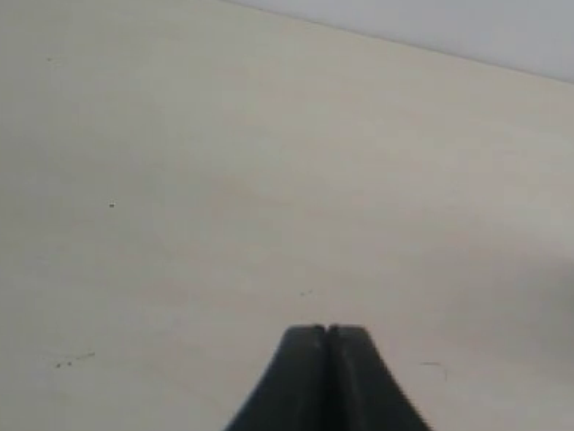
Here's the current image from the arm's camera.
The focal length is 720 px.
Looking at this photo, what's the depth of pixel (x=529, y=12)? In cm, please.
62.0 cm.
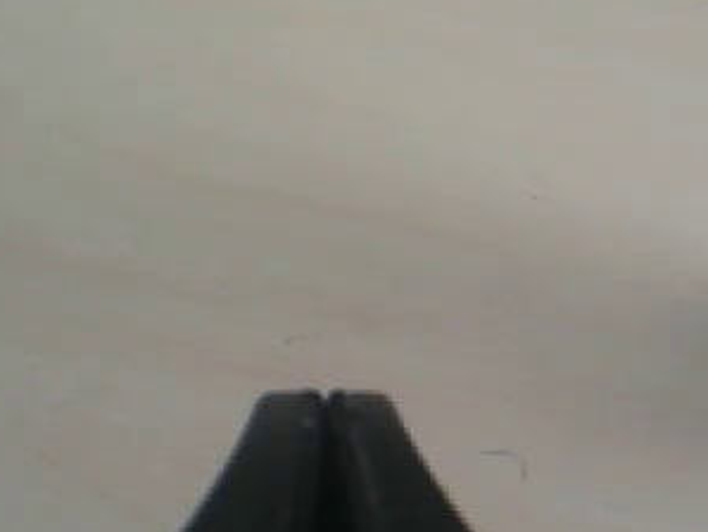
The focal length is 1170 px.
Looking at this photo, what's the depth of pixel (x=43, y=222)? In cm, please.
40.9 cm.
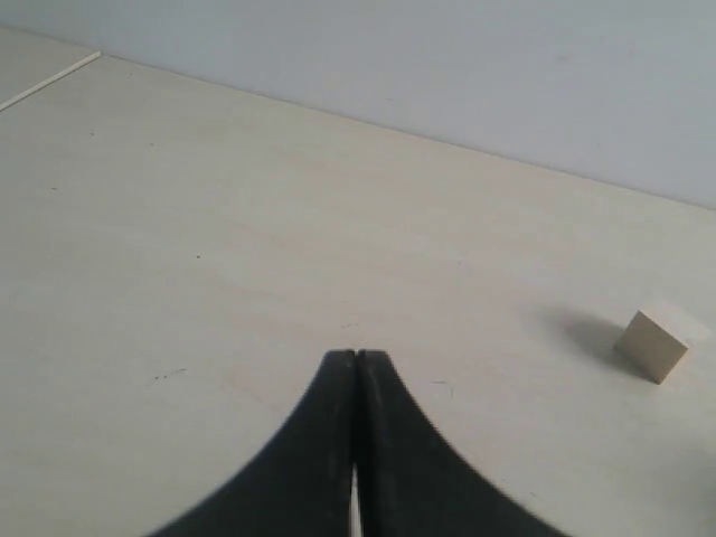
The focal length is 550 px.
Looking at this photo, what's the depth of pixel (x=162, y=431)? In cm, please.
29.7 cm.
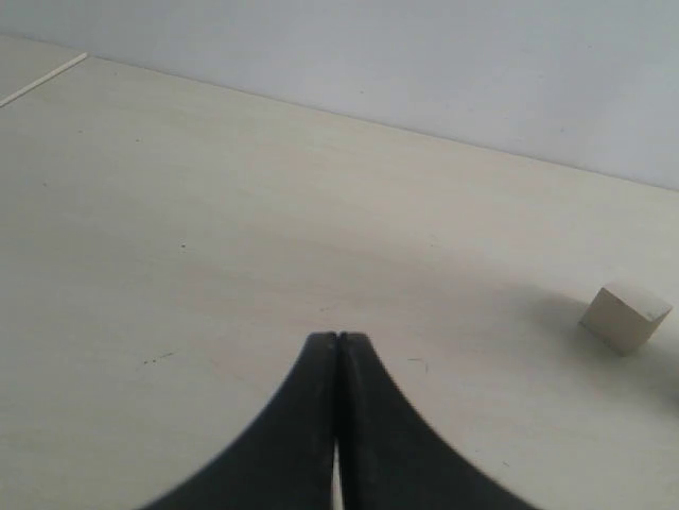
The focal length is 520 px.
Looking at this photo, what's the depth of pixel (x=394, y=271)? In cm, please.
43.5 cm.
